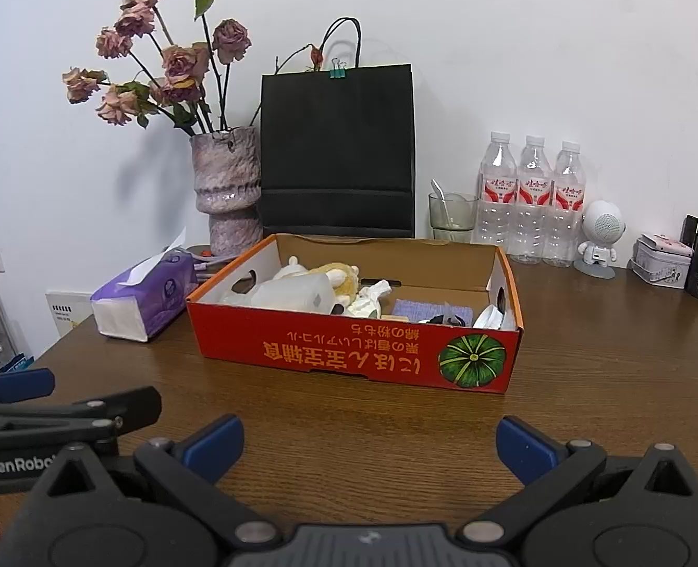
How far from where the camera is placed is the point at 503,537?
0.046 meters

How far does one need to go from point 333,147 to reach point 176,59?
290 millimetres

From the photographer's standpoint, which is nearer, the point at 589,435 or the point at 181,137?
the point at 589,435

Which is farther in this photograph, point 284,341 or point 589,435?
point 284,341

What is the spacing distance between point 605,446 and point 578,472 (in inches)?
10.71

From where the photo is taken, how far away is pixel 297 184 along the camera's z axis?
0.622 meters

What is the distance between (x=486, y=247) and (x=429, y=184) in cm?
22.8

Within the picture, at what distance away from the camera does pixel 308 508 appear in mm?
232

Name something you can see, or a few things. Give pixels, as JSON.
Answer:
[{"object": "plush toy", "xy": [339, 277]}, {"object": "purple cloth", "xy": [432, 311]}, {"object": "glass", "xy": [451, 214]}]

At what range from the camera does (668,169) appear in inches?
20.91

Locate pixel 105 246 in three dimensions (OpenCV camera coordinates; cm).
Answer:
(-67.5, -11.9, 92.3)

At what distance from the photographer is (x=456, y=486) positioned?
241 mm

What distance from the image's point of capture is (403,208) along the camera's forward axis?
589 millimetres

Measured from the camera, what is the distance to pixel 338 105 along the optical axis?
566 millimetres

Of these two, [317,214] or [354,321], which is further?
[317,214]

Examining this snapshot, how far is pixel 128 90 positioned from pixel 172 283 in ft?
1.164

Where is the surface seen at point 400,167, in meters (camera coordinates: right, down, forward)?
(0.076, -0.177, 0.567)

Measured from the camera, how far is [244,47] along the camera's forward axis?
0.501 meters
